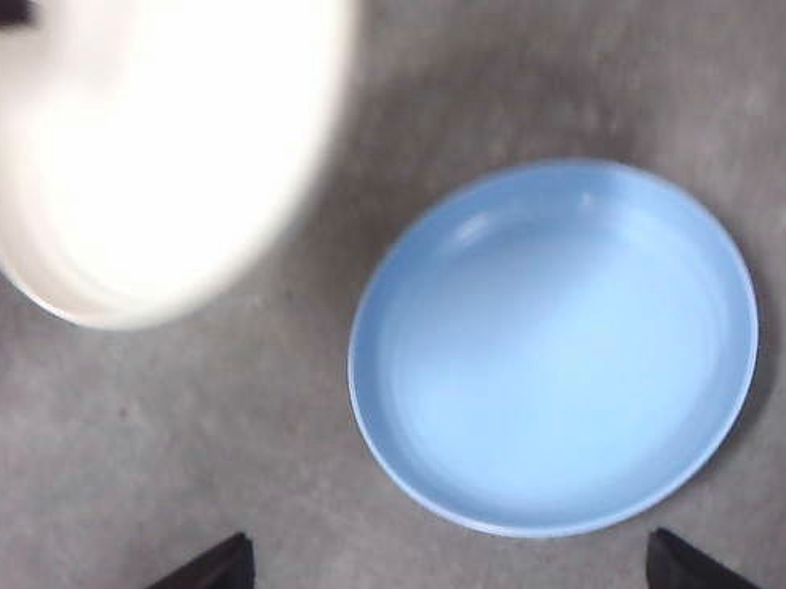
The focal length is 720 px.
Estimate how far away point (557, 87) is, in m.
0.45
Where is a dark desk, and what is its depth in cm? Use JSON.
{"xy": [119, 434], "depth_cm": 43.2}
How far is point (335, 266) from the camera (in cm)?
43.9
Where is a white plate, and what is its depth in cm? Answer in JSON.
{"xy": [157, 144], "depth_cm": 29.5}
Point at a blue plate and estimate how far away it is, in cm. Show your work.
Pixel: (553, 343)
Opposite edges: (349, 348), (757, 348)
Size in the image = 757 - 349 = 408 px
Real size ≈ 19.8 cm
Distance from the camera = focal length · real size / size in the image = 720 · 19.8 / 408 = 34.9 cm
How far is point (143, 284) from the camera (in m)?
0.29
